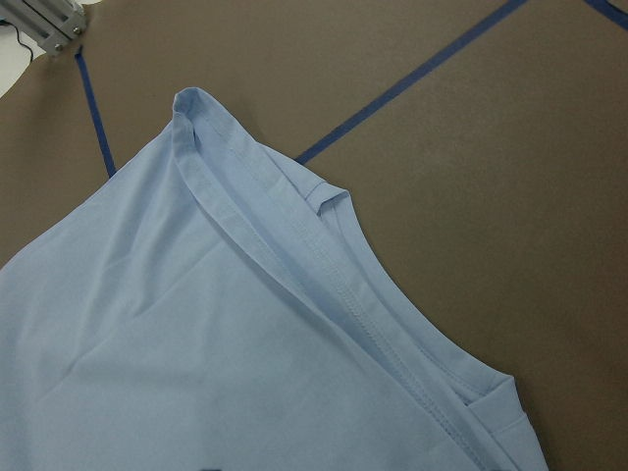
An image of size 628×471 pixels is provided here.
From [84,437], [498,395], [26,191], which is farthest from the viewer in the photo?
[26,191]

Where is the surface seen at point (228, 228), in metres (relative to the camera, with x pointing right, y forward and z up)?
(-0.070, 0.367, 0.005)

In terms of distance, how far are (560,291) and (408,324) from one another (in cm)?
8.7

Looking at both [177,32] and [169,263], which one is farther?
[177,32]

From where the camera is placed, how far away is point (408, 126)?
32.9cm

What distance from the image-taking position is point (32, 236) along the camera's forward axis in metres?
0.477

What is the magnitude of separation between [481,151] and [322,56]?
169 mm

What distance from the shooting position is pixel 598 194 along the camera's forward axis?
260 millimetres

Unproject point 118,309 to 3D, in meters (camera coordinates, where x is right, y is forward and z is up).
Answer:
(-0.167, 0.386, -0.064)

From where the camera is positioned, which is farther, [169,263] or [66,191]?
[66,191]

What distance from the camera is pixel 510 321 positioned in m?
0.257

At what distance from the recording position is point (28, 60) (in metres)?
0.856

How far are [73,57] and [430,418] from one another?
0.584 metres

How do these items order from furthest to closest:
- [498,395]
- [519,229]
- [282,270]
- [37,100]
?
[37,100] > [282,270] > [519,229] > [498,395]

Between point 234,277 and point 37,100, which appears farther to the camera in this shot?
point 37,100

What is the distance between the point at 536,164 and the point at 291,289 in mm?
179

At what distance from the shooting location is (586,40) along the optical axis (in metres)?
0.295

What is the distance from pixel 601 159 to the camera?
0.875ft

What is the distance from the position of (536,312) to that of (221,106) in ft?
1.013

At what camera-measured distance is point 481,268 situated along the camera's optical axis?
274mm

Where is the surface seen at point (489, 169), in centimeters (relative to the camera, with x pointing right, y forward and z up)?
(11.2, 29.3, 4.2)

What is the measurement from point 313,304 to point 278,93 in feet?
0.636

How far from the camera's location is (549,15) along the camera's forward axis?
0.313 metres
